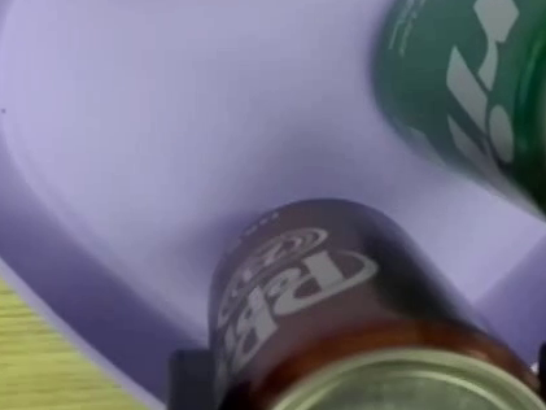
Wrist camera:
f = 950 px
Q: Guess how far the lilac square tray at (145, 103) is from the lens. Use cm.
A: ~26 cm
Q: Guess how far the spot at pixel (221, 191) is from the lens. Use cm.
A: ~26 cm
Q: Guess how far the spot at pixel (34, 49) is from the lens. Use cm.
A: ~25 cm
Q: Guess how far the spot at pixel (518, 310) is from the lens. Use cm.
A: ~28 cm
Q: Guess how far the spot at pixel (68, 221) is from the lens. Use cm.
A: ~26 cm
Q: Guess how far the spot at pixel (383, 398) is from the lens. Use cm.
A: ~13 cm
